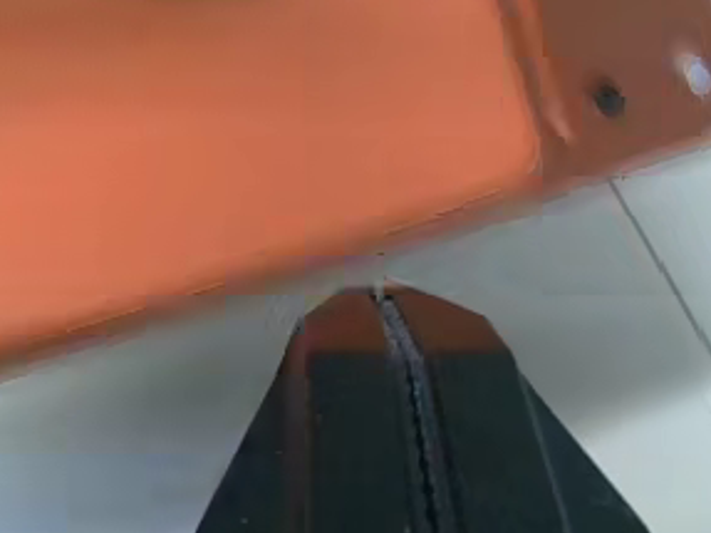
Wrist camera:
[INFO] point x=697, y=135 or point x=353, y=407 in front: Point x=353, y=407
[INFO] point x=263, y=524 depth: 6.5 cm
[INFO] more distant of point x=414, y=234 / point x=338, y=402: Point x=414, y=234
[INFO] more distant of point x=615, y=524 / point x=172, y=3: Point x=172, y=3
